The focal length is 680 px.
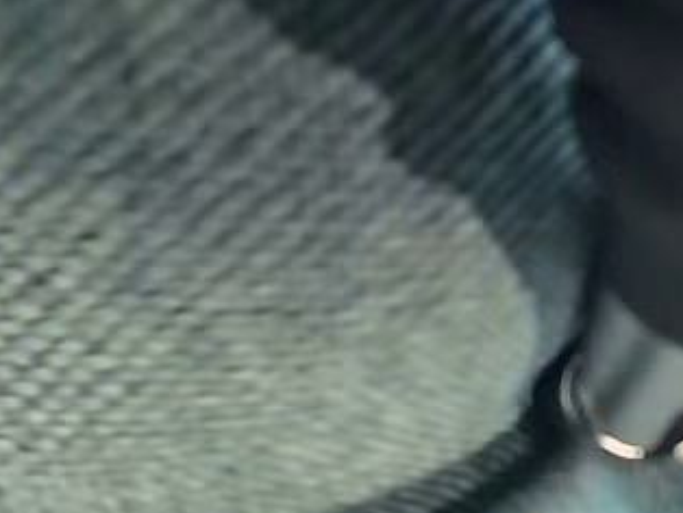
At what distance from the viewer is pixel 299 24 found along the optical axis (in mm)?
82

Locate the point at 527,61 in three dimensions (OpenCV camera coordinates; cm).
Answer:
(2.4, -2.5, 8.5)

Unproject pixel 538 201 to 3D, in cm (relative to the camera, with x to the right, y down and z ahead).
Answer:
(2.5, -0.7, 8.5)

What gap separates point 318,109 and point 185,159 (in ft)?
0.052

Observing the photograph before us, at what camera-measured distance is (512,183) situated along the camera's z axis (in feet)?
0.277

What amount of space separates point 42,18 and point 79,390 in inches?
1.66

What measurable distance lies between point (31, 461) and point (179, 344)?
24 millimetres

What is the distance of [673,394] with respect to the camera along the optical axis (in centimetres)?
7.9

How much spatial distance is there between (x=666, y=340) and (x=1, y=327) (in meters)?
0.076

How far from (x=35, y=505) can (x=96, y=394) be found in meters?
0.018

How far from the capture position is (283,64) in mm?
82

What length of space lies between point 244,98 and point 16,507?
0.193 feet

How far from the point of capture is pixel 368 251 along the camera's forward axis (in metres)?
0.085

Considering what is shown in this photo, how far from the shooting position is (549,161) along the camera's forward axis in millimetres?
85

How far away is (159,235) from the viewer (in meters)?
0.086

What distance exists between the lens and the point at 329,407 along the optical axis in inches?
3.59

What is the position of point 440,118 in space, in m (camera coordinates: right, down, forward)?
(0.012, -0.017, 0.083)

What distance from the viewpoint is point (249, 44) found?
0.082 metres
